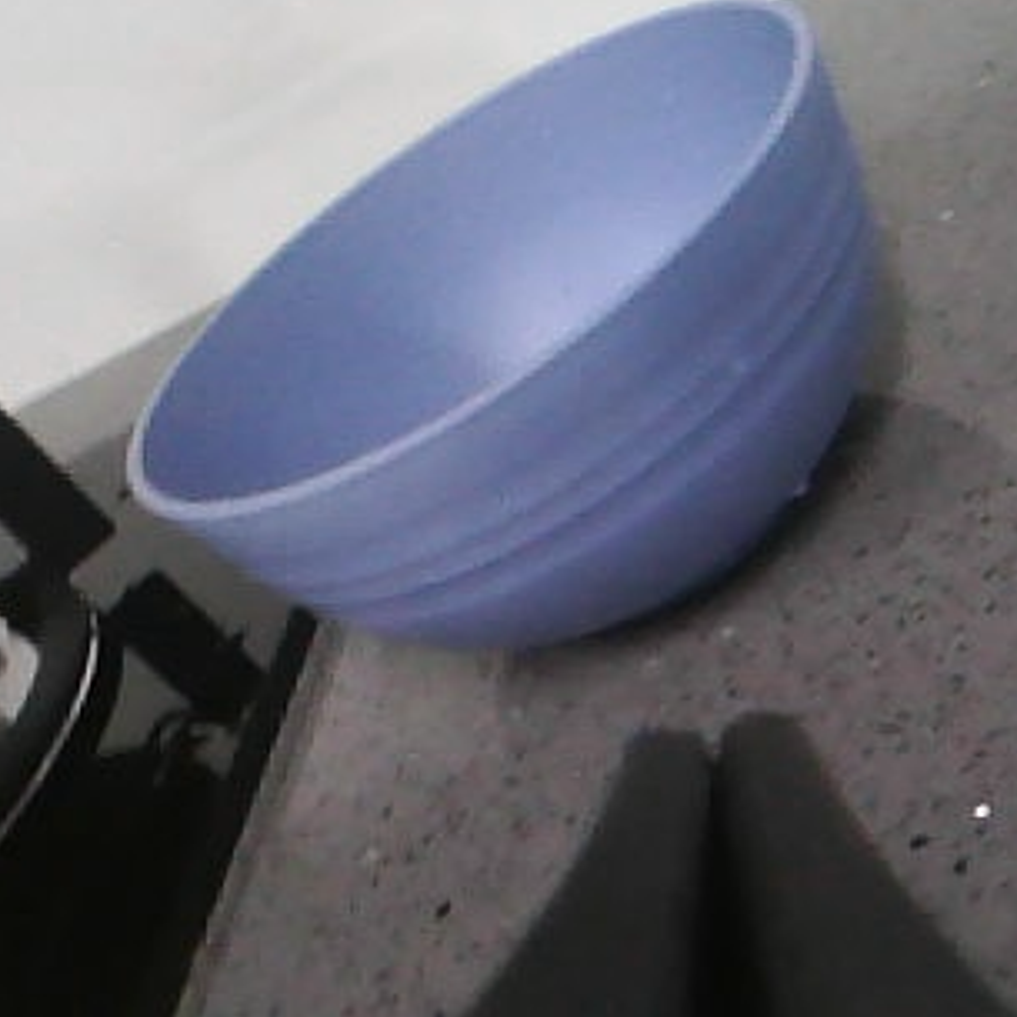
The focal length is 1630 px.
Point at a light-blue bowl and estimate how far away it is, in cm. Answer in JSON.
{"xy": [525, 391], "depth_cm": 23.2}
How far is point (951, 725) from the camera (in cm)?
24.3
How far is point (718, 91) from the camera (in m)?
0.33
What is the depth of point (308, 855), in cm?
30.6
